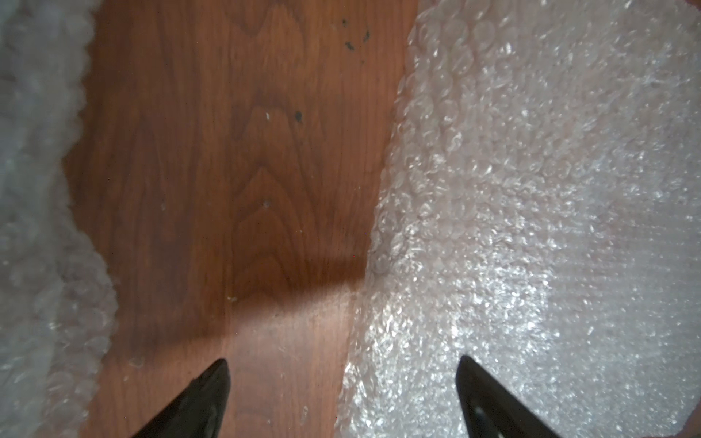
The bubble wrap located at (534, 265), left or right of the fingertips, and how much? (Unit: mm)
109 millimeters to the right

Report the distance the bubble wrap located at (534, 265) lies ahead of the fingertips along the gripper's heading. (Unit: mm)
54 millimeters

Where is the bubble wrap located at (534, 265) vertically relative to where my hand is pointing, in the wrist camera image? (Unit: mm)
3 millimeters up

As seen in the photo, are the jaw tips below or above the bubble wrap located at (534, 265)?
below

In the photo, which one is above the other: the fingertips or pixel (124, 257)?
pixel (124, 257)

